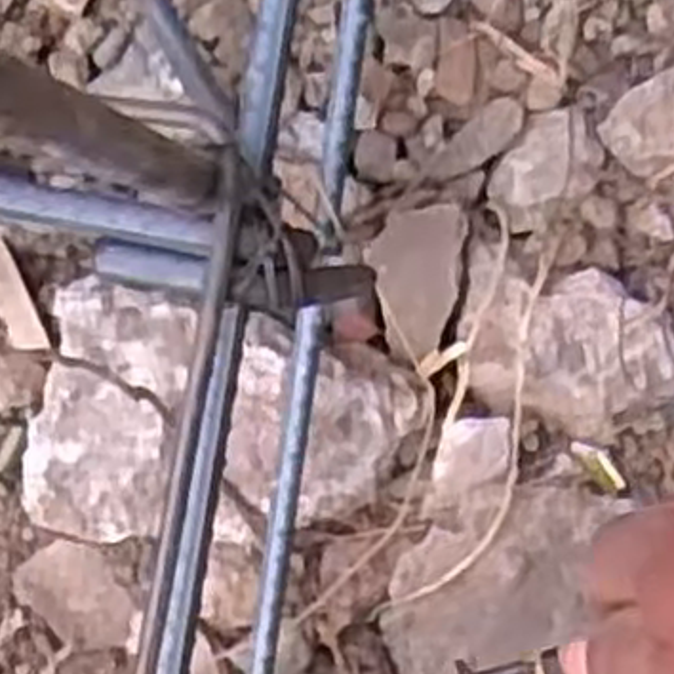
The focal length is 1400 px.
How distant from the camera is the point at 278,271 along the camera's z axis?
29.2 centimetres

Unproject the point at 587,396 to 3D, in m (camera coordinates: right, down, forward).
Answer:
(0.082, 0.020, 0.461)

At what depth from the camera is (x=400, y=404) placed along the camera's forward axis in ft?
1.51

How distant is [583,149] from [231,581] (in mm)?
188

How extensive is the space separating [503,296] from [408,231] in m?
0.04

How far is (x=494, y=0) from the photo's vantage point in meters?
0.46

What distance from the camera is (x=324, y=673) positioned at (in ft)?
1.61

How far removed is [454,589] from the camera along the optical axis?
0.47 m

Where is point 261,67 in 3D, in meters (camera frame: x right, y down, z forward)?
(-0.016, -0.057, 0.298)

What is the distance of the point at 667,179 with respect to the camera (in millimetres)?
465

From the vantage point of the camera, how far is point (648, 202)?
469 millimetres

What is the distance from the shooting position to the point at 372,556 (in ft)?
1.56

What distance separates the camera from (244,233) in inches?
11.35

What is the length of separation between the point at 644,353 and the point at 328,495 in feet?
0.37

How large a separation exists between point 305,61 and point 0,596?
0.21 metres

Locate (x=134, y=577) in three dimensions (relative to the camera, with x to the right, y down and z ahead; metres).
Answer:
(-0.072, 0.086, 0.494)
